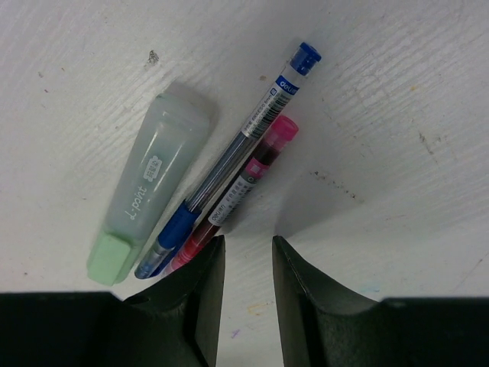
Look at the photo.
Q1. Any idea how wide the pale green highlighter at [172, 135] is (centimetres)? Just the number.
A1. 2.3

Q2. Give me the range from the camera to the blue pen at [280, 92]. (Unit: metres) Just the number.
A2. 0.105

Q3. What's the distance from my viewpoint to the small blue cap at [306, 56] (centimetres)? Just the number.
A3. 9.8

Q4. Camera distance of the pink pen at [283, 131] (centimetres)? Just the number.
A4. 11.6

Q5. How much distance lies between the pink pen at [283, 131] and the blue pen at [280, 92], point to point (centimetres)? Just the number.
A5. 1.6

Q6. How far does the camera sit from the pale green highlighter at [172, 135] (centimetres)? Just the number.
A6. 11.3

